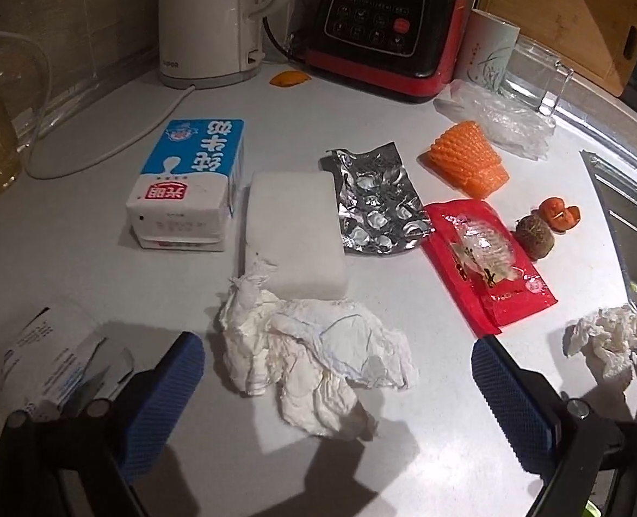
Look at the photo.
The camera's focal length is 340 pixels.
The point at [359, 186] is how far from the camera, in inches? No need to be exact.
10 in.
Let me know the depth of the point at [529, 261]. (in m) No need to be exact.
0.23 m.
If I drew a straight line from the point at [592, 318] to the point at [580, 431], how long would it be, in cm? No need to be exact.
19 cm.
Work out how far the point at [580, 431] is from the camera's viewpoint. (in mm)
53 mm.
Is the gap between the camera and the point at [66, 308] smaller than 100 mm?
Nope.
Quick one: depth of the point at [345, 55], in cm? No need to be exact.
37 cm.
